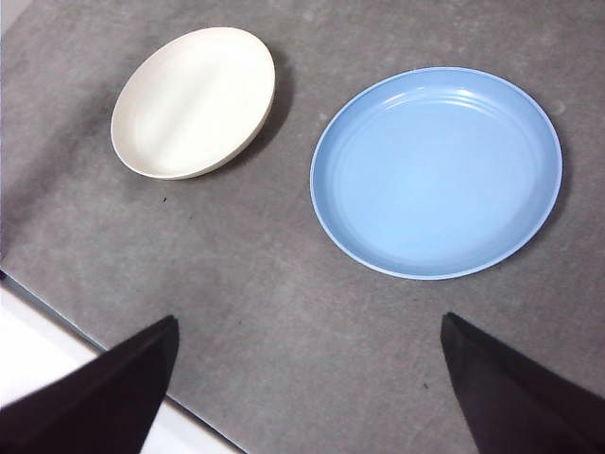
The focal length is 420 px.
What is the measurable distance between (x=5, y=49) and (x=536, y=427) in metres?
0.85

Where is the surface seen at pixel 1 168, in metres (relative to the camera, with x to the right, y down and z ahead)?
(-0.402, -0.074, 0.556)

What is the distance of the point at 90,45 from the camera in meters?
0.61

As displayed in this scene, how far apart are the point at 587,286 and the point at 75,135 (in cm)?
56.9

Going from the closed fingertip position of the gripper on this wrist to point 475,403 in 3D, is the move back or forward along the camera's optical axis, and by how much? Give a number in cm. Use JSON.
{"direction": "back", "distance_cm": 2.1}

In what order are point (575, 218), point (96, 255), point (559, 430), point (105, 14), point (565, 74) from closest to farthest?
1. point (559, 430)
2. point (575, 218)
3. point (565, 74)
4. point (96, 255)
5. point (105, 14)

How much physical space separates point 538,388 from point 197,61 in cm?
51.6

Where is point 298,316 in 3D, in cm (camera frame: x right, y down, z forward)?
(-1.0, 7.7, 36.1)

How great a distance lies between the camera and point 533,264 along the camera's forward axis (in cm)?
32.4

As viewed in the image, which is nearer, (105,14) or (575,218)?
(575,218)

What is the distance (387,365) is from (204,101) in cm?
34.9

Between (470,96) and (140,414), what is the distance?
1.220 ft

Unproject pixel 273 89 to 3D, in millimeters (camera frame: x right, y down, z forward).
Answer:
(-38, -141, 440)

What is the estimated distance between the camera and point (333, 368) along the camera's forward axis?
0.34 metres

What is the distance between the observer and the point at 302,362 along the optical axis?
34.5 centimetres

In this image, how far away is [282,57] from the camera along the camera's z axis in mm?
489

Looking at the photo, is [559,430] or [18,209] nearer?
[559,430]

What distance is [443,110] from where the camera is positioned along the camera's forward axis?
1.281ft

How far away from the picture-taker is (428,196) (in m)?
0.36

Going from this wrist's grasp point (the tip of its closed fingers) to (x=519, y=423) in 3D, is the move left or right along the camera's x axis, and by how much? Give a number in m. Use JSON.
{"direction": "right", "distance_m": 0.041}

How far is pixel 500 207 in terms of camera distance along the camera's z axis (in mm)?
342

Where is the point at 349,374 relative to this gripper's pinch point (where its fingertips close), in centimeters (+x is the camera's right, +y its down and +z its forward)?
(2.9, 8.5, 20.8)

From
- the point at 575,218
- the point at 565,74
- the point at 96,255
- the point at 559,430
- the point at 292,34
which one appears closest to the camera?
the point at 559,430

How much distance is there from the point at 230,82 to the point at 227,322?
27.2 centimetres

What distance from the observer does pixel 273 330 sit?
0.36 meters

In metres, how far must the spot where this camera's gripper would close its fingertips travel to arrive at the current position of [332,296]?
0.24
